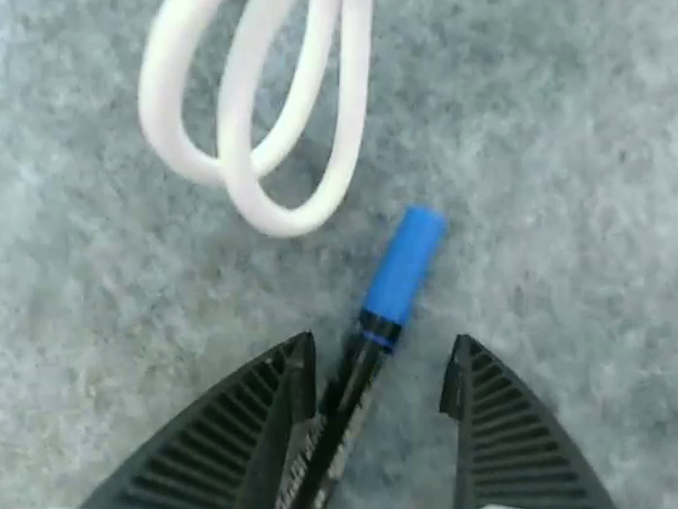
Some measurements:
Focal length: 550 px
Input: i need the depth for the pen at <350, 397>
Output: Approx. 12.0 centimeters
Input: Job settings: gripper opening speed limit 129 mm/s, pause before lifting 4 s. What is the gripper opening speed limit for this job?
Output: 129 mm/s
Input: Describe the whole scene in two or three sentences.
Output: A slim black pen-like object with a blue end lies on a mottled grey surface, between two black ribbed gripper fingers. Above it, loops of a white cord or cable come in from the top of the photo.
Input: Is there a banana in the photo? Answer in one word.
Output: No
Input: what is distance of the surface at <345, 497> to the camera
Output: Approx. 12.3 centimeters
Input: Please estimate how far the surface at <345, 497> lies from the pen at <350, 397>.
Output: Approx. 2.3 centimeters
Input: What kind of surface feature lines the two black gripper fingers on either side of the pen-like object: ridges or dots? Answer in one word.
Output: Ridges
